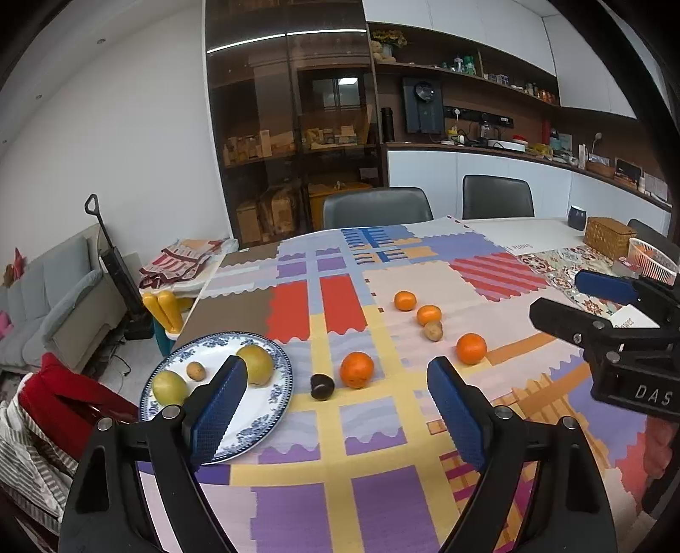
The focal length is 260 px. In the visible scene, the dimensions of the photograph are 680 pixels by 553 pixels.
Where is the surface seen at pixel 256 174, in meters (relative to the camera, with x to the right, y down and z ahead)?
(-0.443, -0.629, 1.282)

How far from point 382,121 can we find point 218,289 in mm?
1307

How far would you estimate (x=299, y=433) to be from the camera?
242 millimetres

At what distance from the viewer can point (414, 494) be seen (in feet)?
0.563

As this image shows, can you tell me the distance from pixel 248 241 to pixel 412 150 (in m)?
1.009

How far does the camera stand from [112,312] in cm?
146.0

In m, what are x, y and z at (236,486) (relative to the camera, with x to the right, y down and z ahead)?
(-0.097, 0.191, 0.187)

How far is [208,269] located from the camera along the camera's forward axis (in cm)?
123.3

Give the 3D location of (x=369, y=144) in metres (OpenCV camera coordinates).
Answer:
(0.169, -0.747, 1.194)

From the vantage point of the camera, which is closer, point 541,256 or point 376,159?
point 541,256

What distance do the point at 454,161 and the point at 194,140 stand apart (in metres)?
1.531

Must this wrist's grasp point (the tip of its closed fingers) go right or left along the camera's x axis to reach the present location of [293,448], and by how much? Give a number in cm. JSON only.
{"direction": "left", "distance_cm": 4.4}

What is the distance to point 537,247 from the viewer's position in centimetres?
57.5

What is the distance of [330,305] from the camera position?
0.441 meters

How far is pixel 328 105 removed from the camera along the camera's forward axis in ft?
3.853

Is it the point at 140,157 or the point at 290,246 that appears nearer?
the point at 290,246

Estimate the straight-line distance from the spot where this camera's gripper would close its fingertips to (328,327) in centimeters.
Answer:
26.2

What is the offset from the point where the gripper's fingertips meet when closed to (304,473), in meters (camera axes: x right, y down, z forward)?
(-0.031, 0.139, 0.071)

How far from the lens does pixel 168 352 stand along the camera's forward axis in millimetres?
1301

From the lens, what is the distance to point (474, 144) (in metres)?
1.351

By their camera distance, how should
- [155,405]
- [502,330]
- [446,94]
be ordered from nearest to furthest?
[155,405] < [502,330] < [446,94]

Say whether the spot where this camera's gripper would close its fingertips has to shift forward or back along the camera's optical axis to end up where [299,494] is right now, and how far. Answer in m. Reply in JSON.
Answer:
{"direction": "forward", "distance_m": 0.052}

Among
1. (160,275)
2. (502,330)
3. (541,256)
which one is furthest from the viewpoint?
(160,275)

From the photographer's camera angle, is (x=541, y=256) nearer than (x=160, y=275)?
Yes

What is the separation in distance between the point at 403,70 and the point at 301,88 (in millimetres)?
630

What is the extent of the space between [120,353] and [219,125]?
1689 mm

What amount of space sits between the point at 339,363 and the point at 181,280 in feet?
3.821
